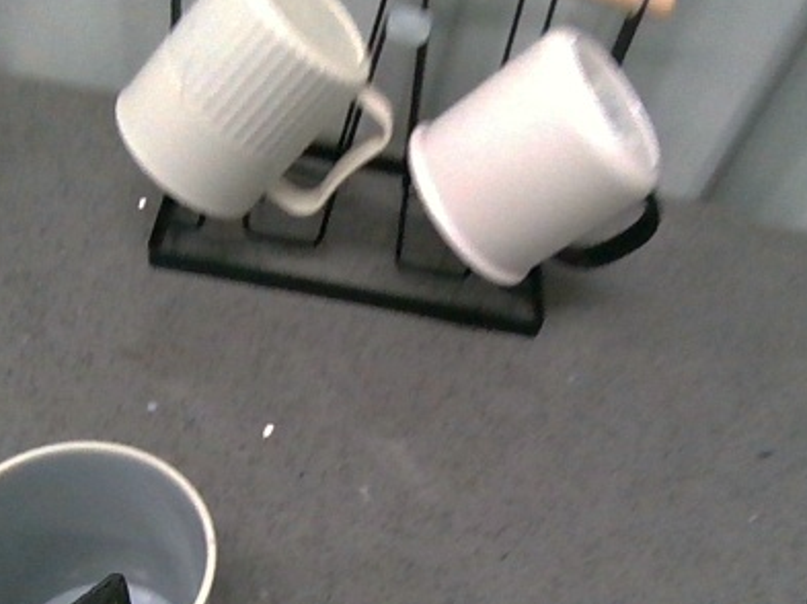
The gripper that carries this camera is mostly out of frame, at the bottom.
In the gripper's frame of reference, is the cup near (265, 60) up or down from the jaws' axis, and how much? Up: 0.028 m
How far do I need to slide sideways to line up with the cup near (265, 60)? Left: 0.059 m
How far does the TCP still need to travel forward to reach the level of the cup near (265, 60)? 0.288 m
